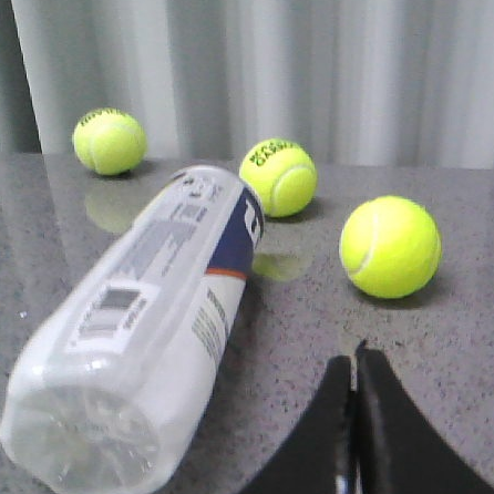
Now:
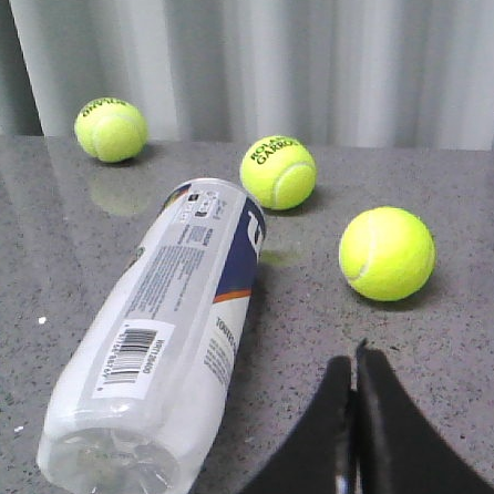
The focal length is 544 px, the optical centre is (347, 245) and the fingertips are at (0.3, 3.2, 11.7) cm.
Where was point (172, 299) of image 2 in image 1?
[160, 265]
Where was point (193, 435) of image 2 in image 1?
[176, 404]
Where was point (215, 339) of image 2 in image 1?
[205, 309]
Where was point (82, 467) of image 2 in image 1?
[50, 445]
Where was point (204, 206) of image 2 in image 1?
[199, 189]
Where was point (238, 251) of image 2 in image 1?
[233, 234]
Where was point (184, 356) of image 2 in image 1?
[169, 318]
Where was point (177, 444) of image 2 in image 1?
[157, 411]
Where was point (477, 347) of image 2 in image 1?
[488, 343]
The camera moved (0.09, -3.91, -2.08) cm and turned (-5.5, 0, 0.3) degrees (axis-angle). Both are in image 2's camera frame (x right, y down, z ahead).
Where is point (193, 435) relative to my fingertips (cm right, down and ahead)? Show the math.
Same point in image 1: (176, 404)
Lens distortion: small
Without the rotation = (176, 404) rotated by (5.5, 0, -0.3) degrees = (181, 350)
Disparity in y = 350 - 435 = -85 px
Pixels from centre = 350 - 245 = 105 px
Depth = (focal length × move down - pixels from centre × move ahead) / disparity = (544 × (-3.91) - 105 × (-2.08)) / (-85) = (-2127.04 - (-218.4)) / (-85) = -1908.64 / (-85) = 22.5 cm
Right of the camera = (x - centre x) × depth / focal length = (193 - 347) × 22.5 / 544 = -6.4 cm
Down from the camera = (y - centre y) × depth / focal length = (435 - 245) × 22.5 / 544 = 7.9 cm
From the fingertips = (right, down, depth) - fingertips = (-6.4, 7.9, 22.5) - (0.3, 3.2, 11.7) = (-6.7, 4.7, 10.8) cm
Would closing now pinch that exact spot? no
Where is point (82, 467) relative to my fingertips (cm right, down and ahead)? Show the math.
Same point in image 1: (50, 445)
Lens distortion: small
Without the rotation = (50, 445) rotated by (5.5, 0, -0.3) degrees = (60, 389)
Disparity in y = 389 - 467 = -78 px
Pixels from centre = 389 - 245 = 144 px
Depth = (focal length × move down - pixels from centre × move ahead) / disparity = (544 × (-3.91) - 144 × (-2.08)) / (-78) = (-2127.04 - (-299.52)) / (-78) = -1827.52 / (-78) = 23.4 cm
Right of the camera ≈ -11.3 cm
Down from the camera ≈ 9.5 cm
From the fingertips = (right, down, depth) - fingertips = (-11.3, 9.5, 23.4) - (0.3, 3.2, 11.7) = (-11.6, 6.3, 11.7) cm
Would closing now pinch that exact spot? no
